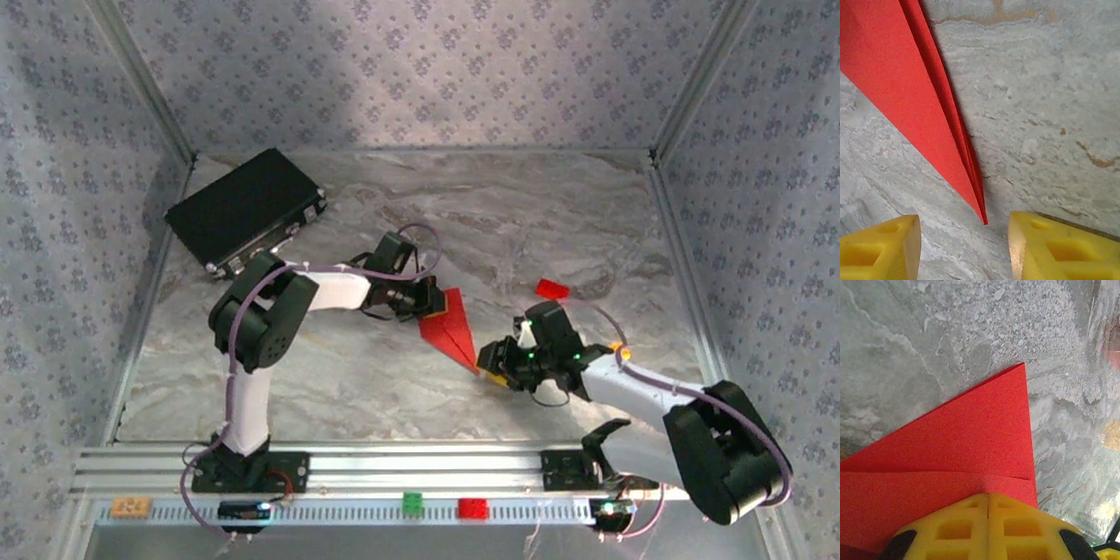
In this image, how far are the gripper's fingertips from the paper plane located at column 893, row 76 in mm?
72 millimetres.

